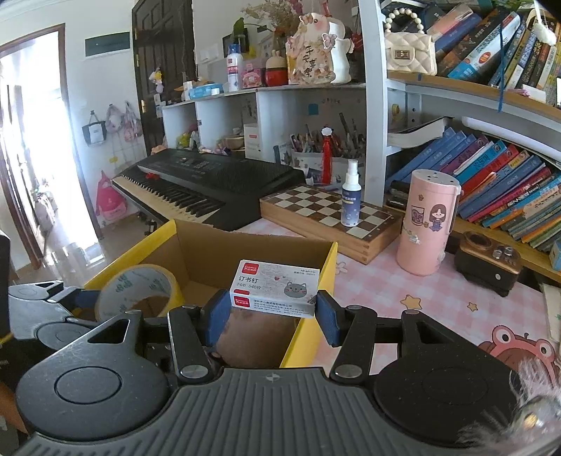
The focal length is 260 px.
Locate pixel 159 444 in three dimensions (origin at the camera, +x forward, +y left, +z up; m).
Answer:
(0.032, 0.020, -0.038)

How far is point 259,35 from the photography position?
0.869 m

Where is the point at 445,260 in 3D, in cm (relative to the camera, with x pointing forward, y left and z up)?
(41.3, -32.9, -5.1)

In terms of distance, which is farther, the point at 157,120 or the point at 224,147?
the point at 157,120

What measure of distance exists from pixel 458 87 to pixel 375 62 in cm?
16.7

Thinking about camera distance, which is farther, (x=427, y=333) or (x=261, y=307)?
(x=261, y=307)

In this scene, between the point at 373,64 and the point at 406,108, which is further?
the point at 406,108

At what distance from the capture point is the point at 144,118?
211.3 cm

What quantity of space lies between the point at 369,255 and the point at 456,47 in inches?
17.98

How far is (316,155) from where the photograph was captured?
2.545 feet

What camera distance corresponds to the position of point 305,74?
0.515 m

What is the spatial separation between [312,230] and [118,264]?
1.142 ft

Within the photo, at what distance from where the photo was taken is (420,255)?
1.230 feet

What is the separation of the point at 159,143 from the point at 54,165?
3.832 ft

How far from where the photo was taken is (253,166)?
77.8cm

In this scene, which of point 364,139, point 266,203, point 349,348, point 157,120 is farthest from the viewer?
point 157,120

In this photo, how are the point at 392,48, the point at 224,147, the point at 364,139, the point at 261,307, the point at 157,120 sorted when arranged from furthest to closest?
the point at 157,120
the point at 224,147
the point at 364,139
the point at 392,48
the point at 261,307

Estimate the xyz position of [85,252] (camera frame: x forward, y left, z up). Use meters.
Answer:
(2.017, 1.742, -0.175)

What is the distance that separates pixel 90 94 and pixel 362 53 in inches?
94.06

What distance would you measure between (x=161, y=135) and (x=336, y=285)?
6.774 ft

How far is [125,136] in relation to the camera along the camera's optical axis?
6.850 ft

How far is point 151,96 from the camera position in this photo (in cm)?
184.3

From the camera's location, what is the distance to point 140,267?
9.19 inches
